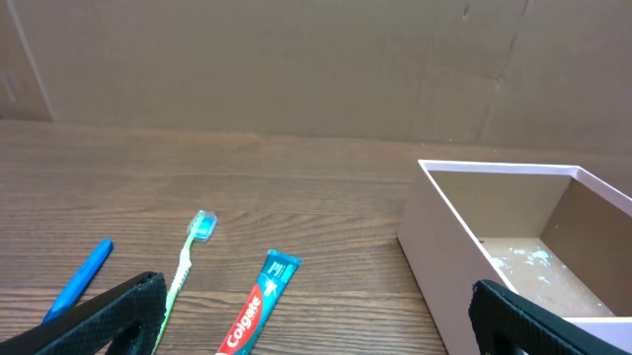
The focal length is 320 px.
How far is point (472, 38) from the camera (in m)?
0.538
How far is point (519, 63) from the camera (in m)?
0.563
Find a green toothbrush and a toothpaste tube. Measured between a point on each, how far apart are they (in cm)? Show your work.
Green toothbrush: at (202, 223), depth ≈ 35.8 cm
Toothpaste tube: at (281, 264), depth ≈ 31.5 cm
Difference in the image plane ≈ 9.9 cm
Depth difference = 35.8 - 31.5 = 4.3 cm
Distance = √(difference in the image plane² + depth difference²) = √(9.9² + 4.3²) = 10.8 cm
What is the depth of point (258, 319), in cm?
25.3
